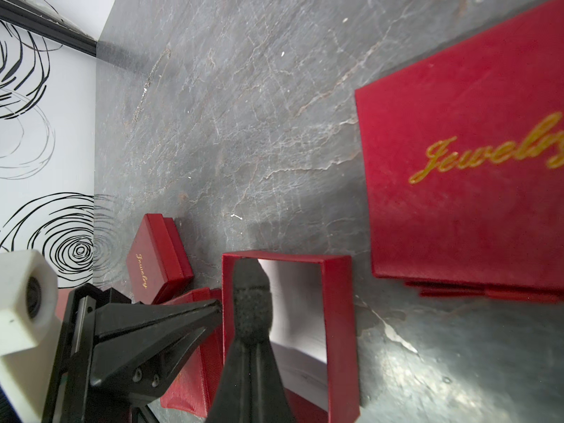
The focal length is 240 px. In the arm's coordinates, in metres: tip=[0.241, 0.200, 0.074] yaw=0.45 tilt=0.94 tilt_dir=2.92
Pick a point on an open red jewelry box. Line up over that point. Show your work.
Open red jewelry box: at (338, 311)
Where the gripper would land: (334, 307)
Error right in the picture ≈ 0.011 m
Error up in the picture ≈ 0.005 m
Picture right, in the arm's axes = (cos(yaw), sin(yaw)) = (cos(0.45), sin(0.45)) = (0.900, 0.435)
Picture up, in the arm's axes = (-sin(yaw), cos(yaw)) = (-0.435, 0.900)
Move = error right × picture right + error up × picture up = 0.011 × (0.900, 0.435) + 0.005 × (-0.435, 0.900) = (0.008, 0.009) m
New position = tip + move = (0.241, 0.200) + (0.008, 0.009) = (0.249, 0.209) m
Length of the move = √(0.008² + 0.009²) = 0.012 m
Lined up already (within 0.02 m)? 0.012 < 0.02, so yes
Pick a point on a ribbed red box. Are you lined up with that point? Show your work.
Ribbed red box: at (205, 375)
Where the gripper would land: (334, 307)
Error right in the picture ≈ -0.085 m
Error up in the picture ≈ -0.059 m
Picture right, in the arm's axes = (cos(yaw), sin(yaw)) = (cos(0.45), sin(0.45)) = (0.900, 0.435)
Picture up, in the arm's axes = (-sin(yaw), cos(yaw)) = (-0.435, 0.900)
Move = error right × picture right + error up × picture up = -0.085 × (0.900, 0.435) + (-0.059) × (-0.435, 0.900) = (-0.051, -0.090) m
New position = tip + move = (0.241, 0.200) + (-0.051, -0.090) = (0.190, 0.110) m
Length of the move = √((-0.051)² + (-0.090)²) = 0.103 m
Lined up (within 0.02 m)? 0.103 ≥ 0.02, so no
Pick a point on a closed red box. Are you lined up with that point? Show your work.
Closed red box: at (155, 263)
Where the gripper would land: (334, 307)
Error right in the picture ≈ -0.176 m
Error up in the picture ≈ 0.008 m
Picture right, in the arm's axes = (cos(yaw), sin(yaw)) = (cos(0.45), sin(0.45)) = (0.900, 0.435)
Picture up, in the arm's axes = (-sin(yaw), cos(yaw)) = (-0.435, 0.900)
Move = error right × picture right + error up × picture up = -0.176 × (0.900, 0.435) + 0.008 × (-0.435, 0.900) = (-0.162, -0.069) m
New position = tip + move = (0.241, 0.200) + (-0.162, -0.069) = (0.079, 0.131) m
Length of the move = √((-0.162)² + (-0.069)²) = 0.176 m
Lined up (within 0.02 m)? 0.176 ≥ 0.02, so no
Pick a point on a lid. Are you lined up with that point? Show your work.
Lid: at (467, 165)
Where the gripper would land: (334, 307)
Error right in the picture ≈ 0.063 m
Error up in the picture ≈ 0.065 m
Picture right, in the arm's axes = (cos(yaw), sin(yaw)) = (cos(0.45), sin(0.45)) = (0.900, 0.435)
Picture up, in the arm's axes = (-sin(yaw), cos(yaw)) = (-0.435, 0.900)
Move = error right × picture right + error up × picture up = 0.063 × (0.900, 0.435) + 0.065 × (-0.435, 0.900) = (0.028, 0.086) m
New position = tip + move = (0.241, 0.200) + (0.028, 0.086) = (0.269, 0.286) m
Length of the move = √(0.028² + 0.086²) = 0.090 m
Lined up (within 0.02 m)? 0.090 ≥ 0.02, so no
